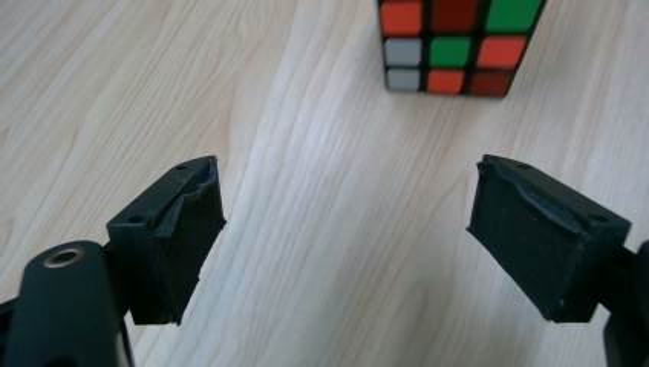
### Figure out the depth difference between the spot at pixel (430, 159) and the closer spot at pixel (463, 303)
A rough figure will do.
roughly 1 inch

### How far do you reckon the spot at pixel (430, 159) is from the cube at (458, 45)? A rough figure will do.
roughly 2 inches

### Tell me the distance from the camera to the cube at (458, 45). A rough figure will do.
roughly 5 inches

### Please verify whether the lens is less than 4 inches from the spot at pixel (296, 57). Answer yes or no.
no

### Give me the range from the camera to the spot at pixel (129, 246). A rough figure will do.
roughly 3 inches

